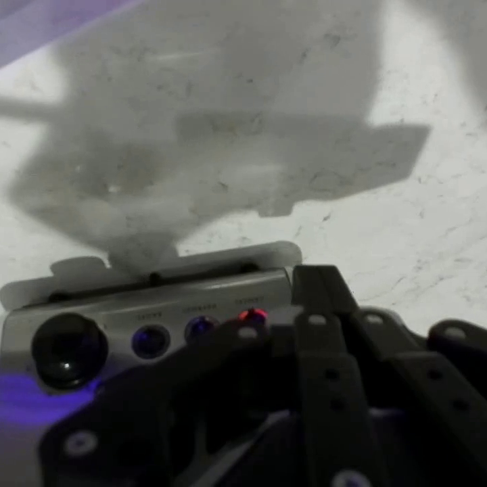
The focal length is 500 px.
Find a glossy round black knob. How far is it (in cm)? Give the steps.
Location: (68, 352)
Opposite edges: (52, 317), (86, 384)
Size in the image = sqrt((86 - 52)^2 + (384 - 317)^2) = 75 px
Physical size: about 3.0 cm
Distance = focal length * physical size / size in the image = 500 * 3.0 / 75 = 20.0 cm
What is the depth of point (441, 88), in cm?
19.5
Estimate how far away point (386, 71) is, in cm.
18.5
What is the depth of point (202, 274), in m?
0.268
